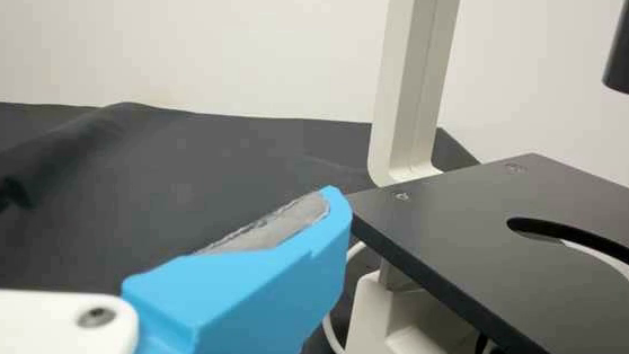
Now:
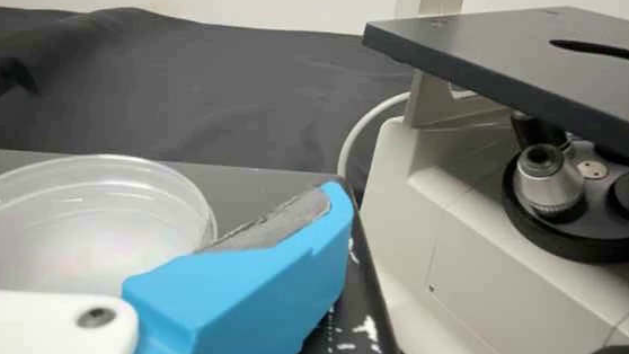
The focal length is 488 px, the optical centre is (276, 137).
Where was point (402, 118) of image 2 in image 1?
[377, 277]
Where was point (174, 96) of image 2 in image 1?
[166, 206]
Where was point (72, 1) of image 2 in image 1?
[71, 100]
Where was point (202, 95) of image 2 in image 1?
[193, 203]
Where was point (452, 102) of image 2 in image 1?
hidden
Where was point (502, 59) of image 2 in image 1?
[458, 258]
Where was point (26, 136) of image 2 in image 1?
[17, 264]
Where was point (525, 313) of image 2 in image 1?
out of view
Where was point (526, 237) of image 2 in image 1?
out of view
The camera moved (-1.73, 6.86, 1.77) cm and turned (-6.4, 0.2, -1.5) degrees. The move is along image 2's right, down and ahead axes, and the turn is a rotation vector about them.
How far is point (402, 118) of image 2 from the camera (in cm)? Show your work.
In image 1: (377, 277)
Lens distortion: small
With the camera's turn undone = (377, 277) rotated by (6.4, -0.2, 1.5) degrees = (370, 222)
Disparity in y = 222 − 118 = 104 px
Pixels from centre = 222 − 137 = 85 px
Depth = (focal length × move down − pixels from centre × move ahead) / disparity = (488 × 6.86 − 85 × 1.77) / 104 = (3347.68 − 150.45) / 104 = 3197.23 / 104 = 30.7 cm
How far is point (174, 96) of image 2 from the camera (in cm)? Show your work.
In image 1: (166, 206)
Lens distortion: small
With the camera's turn undone = (166, 206) rotated by (6.4, -0.2, 1.5) degrees = (164, 148)
Disparity in y = 148 − 96 = 52 px
Pixels from centre = 148 − 137 = 11 px
Depth = (focal length × move down − pixels from centre × move ahead) / disparity = (488 × 6.86 − 11 × 1.77) / 52 = (3347.68 − 19.47) / 52 = 3328.21 / 52 = 64.0 cm
